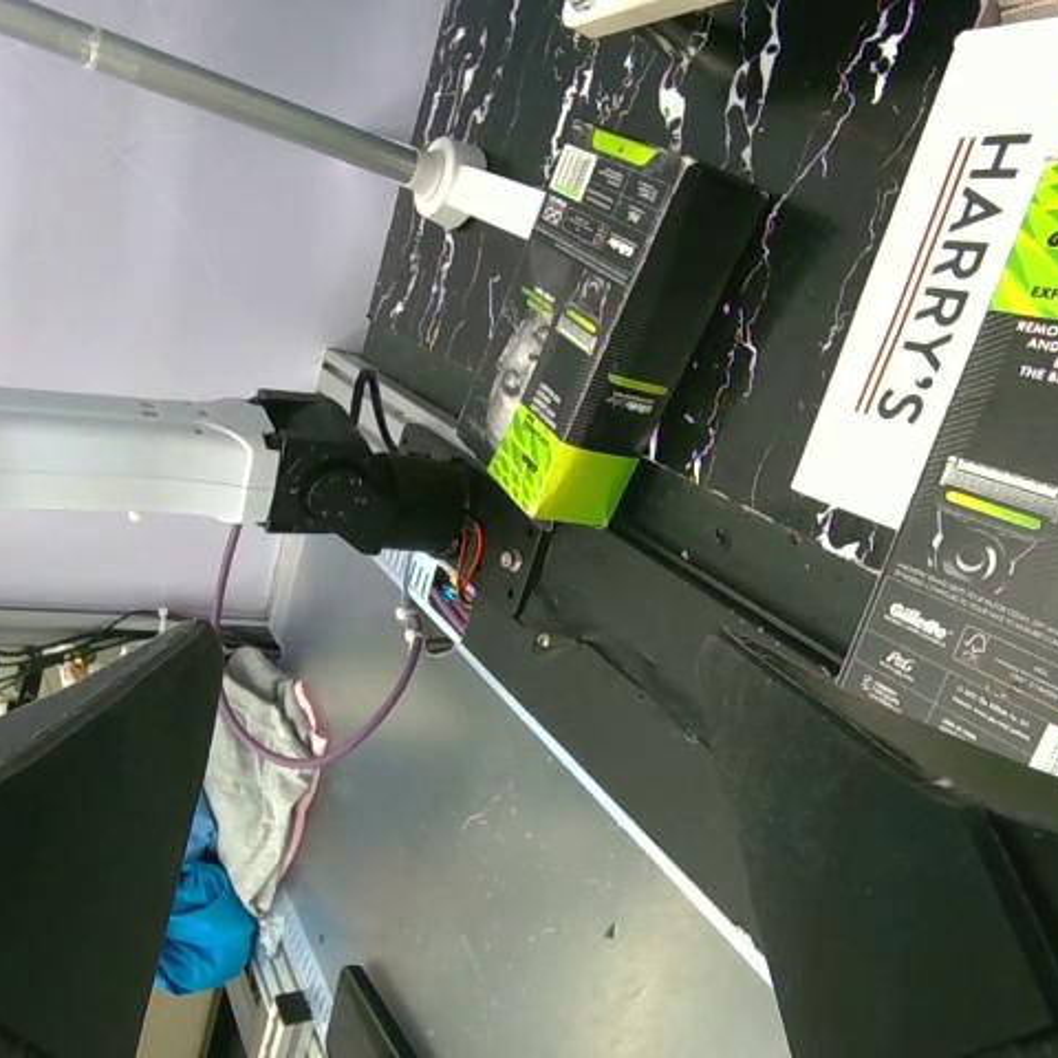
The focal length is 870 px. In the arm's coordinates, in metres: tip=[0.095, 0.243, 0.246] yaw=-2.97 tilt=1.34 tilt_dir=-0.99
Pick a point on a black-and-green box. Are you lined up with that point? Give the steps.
Black-and-green box: at (640, 236)
Spot straight below the gripper: (1006, 679)
Gap right in the picture: about -0.123 m
Gap up in the picture: about 0.205 m
Picture right, in the arm's axes = (cos(yaw), sin(yaw)) = (cos(-2.97), sin(-2.97)) = (-0.985, -0.171)
Picture up, in the arm's axes = (-sin(yaw), cos(yaw)) = (0.171, -0.985)
Move = gap right * picture right + gap up * picture up = -0.123 * (-0.985, -0.171) + 0.205 * (0.171, -0.985) = (0.156, -0.181) m
Target = tip + move = (0.095, 0.243) + (0.156, -0.181) = (0.251, 0.062) m
Distance to move = sqrt(0.156^2 + (-0.181)^2) = 0.239 m
Lined up (within 0.02 m)? 0.239 >= 0.02, so no
